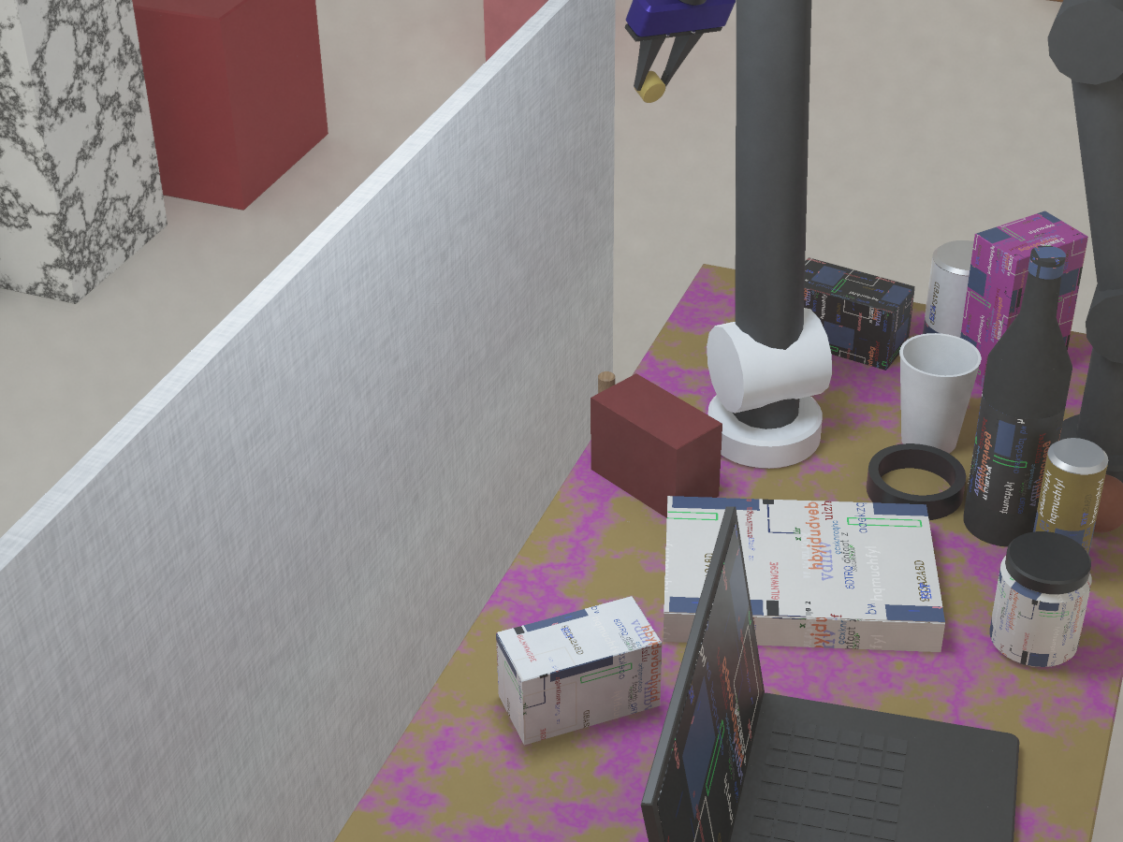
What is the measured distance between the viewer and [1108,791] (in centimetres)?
233.9

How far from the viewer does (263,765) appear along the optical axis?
1543 millimetres

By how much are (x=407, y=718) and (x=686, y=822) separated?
2.137ft

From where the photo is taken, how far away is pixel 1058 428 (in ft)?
5.371

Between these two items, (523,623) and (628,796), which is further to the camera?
(523,623)

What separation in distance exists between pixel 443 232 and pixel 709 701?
0.569m

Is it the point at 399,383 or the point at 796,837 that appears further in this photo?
the point at 399,383

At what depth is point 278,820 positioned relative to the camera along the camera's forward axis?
159.7cm

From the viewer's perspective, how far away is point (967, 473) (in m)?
1.796

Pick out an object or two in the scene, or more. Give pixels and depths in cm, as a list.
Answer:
- box (859, 312): 192.9 cm

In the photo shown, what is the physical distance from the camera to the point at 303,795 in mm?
1638

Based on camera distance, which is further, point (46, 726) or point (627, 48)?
point (627, 48)

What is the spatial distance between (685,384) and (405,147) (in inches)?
19.02

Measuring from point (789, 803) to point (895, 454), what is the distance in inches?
19.03

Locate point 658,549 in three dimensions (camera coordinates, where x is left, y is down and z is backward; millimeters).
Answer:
(-93, 124, -1703)

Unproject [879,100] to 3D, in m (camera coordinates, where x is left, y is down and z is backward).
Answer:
(-0.727, -0.734, -4.062)

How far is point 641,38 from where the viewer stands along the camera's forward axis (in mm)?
1858

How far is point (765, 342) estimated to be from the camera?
1.748 metres
